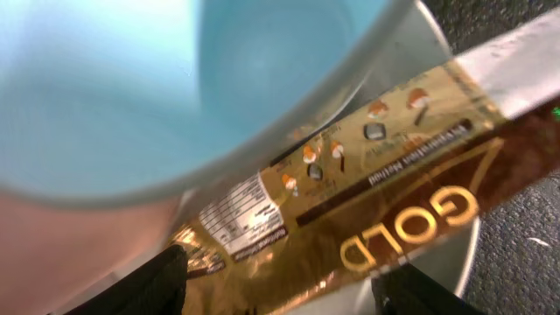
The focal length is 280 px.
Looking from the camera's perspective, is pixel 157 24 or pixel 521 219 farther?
pixel 157 24

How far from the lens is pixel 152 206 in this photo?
132 mm

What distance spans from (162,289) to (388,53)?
10.6 centimetres

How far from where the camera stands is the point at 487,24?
0.307ft

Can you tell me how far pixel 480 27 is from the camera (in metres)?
0.09

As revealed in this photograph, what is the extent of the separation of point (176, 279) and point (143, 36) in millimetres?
109

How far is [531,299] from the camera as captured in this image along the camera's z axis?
0.305 feet

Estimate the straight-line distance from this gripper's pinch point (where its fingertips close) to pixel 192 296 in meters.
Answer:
0.03

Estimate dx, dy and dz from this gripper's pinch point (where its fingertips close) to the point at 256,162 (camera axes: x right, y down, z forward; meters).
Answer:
(-0.008, -0.033, 0.016)

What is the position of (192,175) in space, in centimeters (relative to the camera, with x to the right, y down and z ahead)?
(-3.7, 0.8, 12.4)

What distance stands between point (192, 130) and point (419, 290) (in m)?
0.10

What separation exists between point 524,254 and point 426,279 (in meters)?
0.05

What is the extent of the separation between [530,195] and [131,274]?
123 millimetres

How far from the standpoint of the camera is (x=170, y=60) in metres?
0.13

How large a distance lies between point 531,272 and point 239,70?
127mm

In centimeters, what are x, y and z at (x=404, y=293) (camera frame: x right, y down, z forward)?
(3.2, 3.4, 7.1)

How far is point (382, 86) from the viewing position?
10.4 centimetres

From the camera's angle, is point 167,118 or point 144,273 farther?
point 167,118

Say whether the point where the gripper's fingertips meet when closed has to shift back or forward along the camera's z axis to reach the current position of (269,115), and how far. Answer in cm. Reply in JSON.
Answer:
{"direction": "forward", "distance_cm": 2.0}

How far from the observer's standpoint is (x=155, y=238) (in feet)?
0.43

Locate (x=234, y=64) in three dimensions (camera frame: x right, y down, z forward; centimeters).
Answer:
(-1.8, -3.9, 12.0)

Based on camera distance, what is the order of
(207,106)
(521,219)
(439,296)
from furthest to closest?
(207,106) > (521,219) > (439,296)

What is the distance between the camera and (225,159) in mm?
120

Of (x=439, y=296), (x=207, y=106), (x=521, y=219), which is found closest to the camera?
(x=439, y=296)

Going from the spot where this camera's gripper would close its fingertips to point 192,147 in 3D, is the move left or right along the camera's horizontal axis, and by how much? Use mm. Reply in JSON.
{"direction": "left", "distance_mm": 37}

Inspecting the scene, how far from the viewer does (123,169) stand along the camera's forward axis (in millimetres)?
137

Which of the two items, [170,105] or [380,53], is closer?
[380,53]
